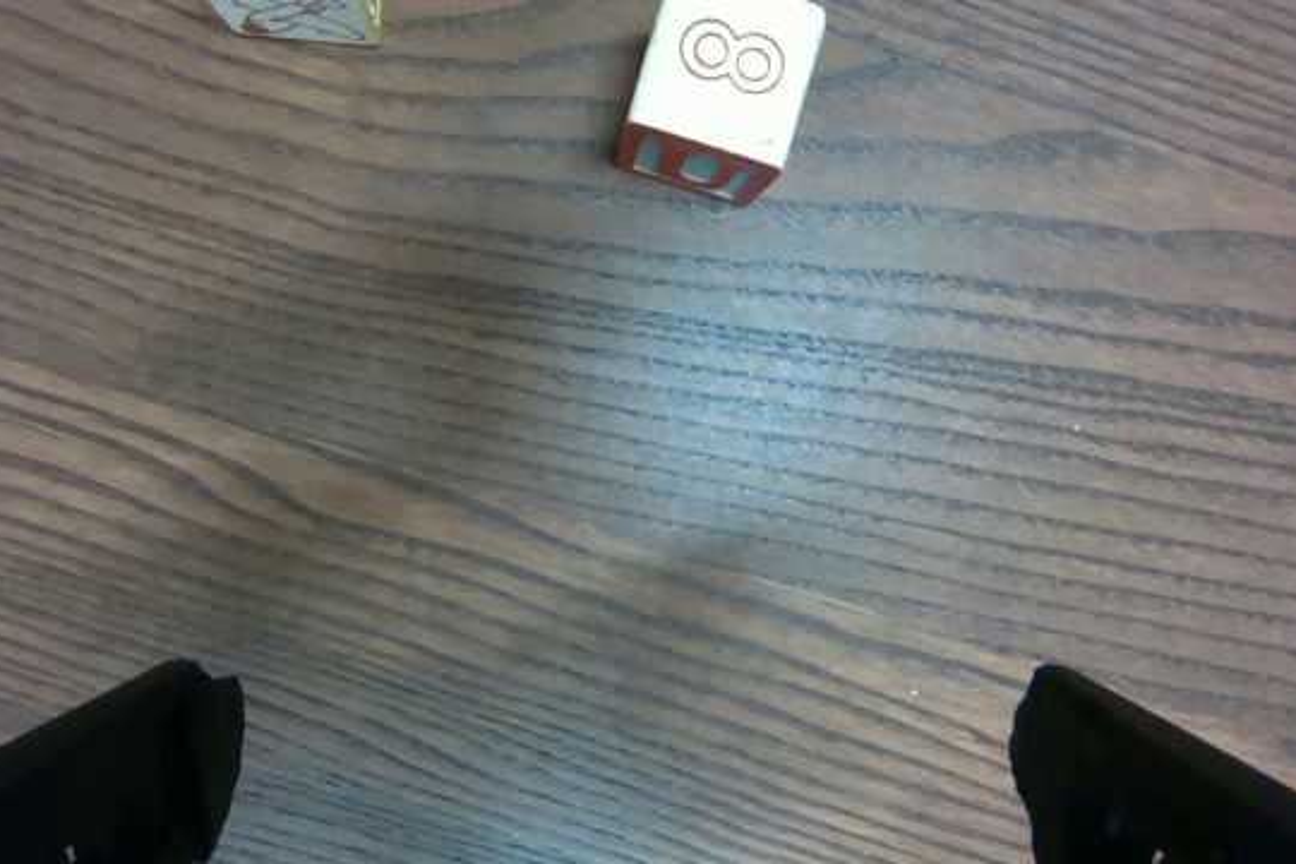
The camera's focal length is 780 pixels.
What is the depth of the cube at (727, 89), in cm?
14.0
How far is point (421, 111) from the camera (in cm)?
16.8
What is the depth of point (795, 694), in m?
0.18
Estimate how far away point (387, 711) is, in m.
0.17
